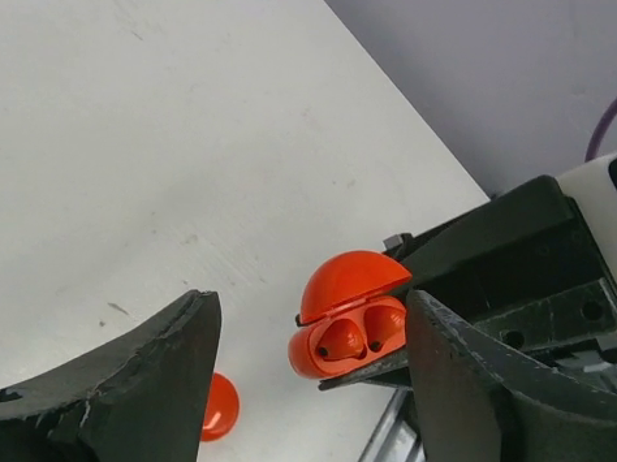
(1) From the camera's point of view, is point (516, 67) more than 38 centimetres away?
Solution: yep
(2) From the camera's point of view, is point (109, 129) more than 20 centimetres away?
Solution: yep
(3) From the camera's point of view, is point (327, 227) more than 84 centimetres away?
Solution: nope
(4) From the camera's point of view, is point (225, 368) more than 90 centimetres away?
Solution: nope
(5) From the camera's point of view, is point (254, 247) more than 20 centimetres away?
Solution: yep
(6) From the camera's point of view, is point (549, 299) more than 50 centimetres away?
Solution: nope
